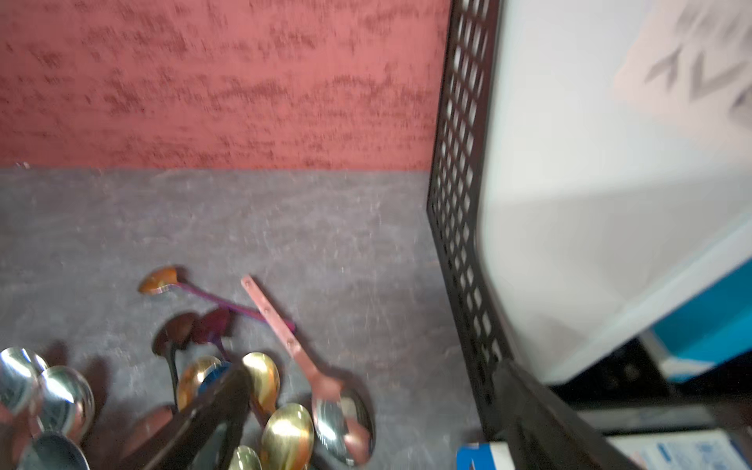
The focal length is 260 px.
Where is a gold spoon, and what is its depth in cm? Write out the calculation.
Position in the image: (288, 431)
Edge pixels: (261, 436), (313, 436)
Size in the image = 313 - 261 = 52 px
Real size ≈ 4.0 cm
Distance from the camera = focal length * real size / size in the image = 260 * 4.0 / 52 = 20.0 cm
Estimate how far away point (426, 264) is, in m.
0.33
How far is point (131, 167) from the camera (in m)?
0.51
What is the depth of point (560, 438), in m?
0.06
